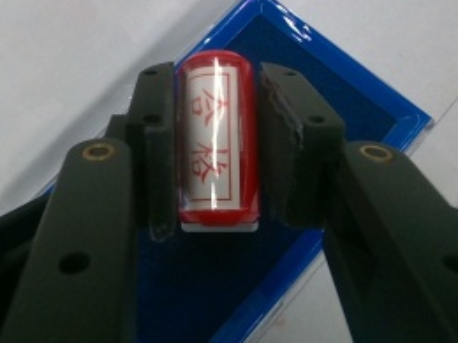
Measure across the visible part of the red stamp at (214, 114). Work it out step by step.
Actual size ≈ 4.9 cm
Edge pixels: (212, 52), (219, 231)
Size in the image = √((219 − 212)² + (231 − 52)²) = 179 px
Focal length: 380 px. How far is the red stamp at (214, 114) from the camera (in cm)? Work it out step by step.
Depth = focal length × actual size ÷ size in the image = 380 × 4.9 ÷ 179 = 10.4 cm
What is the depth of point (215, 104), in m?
0.103
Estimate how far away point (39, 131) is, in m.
0.158
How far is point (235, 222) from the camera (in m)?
0.100
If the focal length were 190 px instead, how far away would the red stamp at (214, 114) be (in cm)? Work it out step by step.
Depth = focal length × actual size ÷ size in the image = 190 × 4.9 ÷ 179 = 5.2 cm
